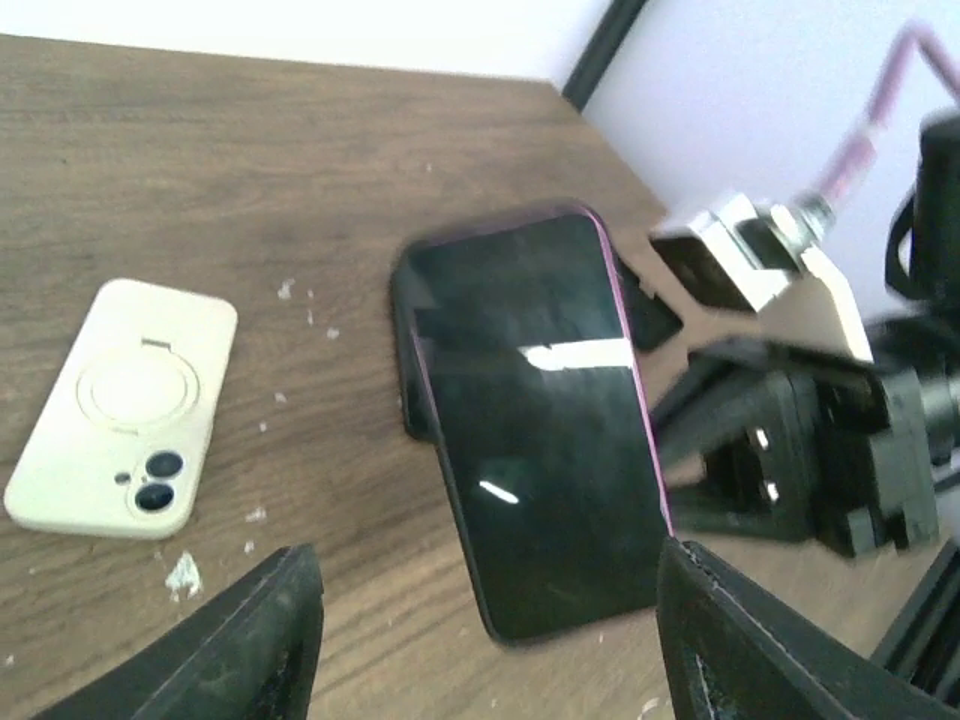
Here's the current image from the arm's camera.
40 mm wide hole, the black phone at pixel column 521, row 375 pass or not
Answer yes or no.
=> No
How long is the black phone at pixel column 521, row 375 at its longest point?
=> About 146 mm
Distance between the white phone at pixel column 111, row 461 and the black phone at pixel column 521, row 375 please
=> About 214 mm
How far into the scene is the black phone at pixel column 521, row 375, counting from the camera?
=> About 198 mm
